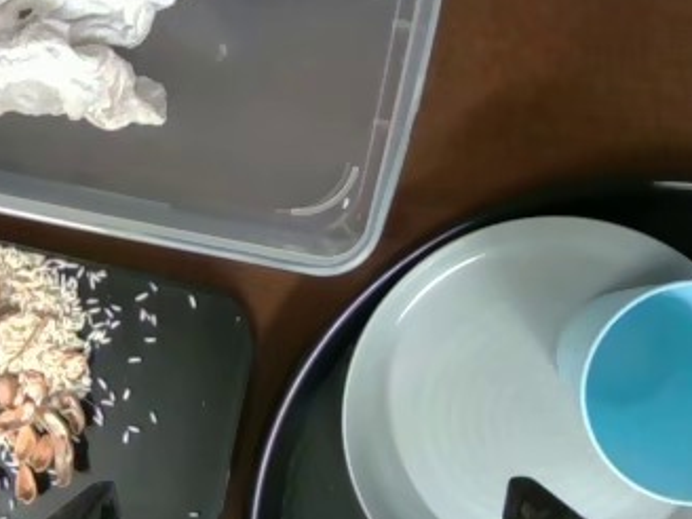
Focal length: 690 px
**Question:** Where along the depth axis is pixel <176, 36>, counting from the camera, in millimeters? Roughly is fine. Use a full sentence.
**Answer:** The range from the camera to pixel <176, 36> is 341 mm.

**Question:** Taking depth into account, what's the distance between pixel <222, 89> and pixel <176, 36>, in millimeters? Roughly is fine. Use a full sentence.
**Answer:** The distance from pixel <222, 89> to pixel <176, 36> is 36 mm.

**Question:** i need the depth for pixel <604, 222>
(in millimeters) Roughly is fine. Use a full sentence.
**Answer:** From the viewpoint of this photo, pixel <604, 222> is 321 mm away.

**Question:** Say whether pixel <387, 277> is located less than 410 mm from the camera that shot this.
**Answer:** Yes.

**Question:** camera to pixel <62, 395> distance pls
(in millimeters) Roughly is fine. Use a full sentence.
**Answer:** In this image, the depth of pixel <62, 395> is roughly 351 mm.

